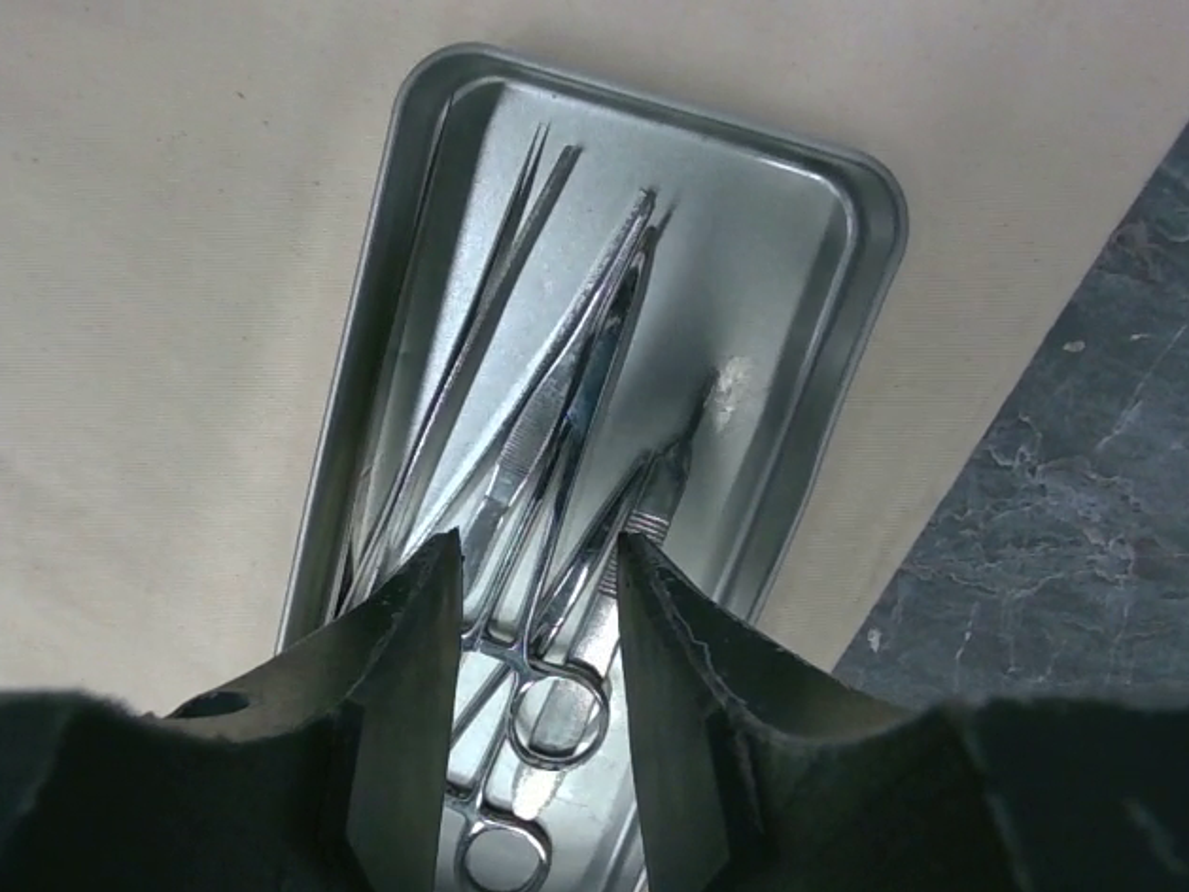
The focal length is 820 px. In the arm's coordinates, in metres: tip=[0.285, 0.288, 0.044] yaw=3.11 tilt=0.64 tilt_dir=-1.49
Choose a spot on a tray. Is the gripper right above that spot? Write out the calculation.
Tray: pixel (781, 208)
Going straight down, the gripper lands at: (551, 496)
Offset right in the image ≈ 0.045 m
Offset up in the image ≈ 0.060 m
Image right, in the arm's axes = (cos(yaw), sin(yaw)) = (cos(3.11), sin(3.11)) = (-1.000, 0.032)
Image up, in the arm's axes = (-sin(yaw), cos(yaw)) = (-0.032, -1.000)
Move = offset right * image right + offset up * image up = 0.045 * (-1.000, 0.032) + 0.060 * (-0.032, -1.000) = (-0.047, -0.059) m
Target = tip + move = (0.285, 0.288) + (-0.047, -0.059) = (0.238, 0.229) m
Distance to move = sqrt((-0.047)^2 + (-0.059)^2) = 0.075 m
Lined up (within 0.02 m)? 0.075 >= 0.02, so no
